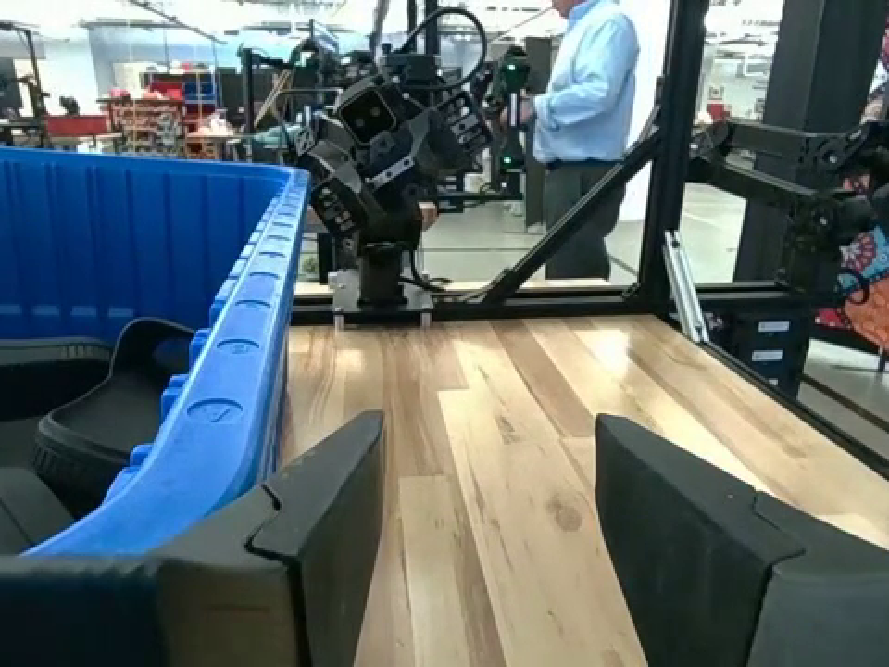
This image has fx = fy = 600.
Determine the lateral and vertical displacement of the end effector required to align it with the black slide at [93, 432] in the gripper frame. left 201 millimetres / down 102 millimetres
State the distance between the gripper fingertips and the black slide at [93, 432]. 293 millimetres
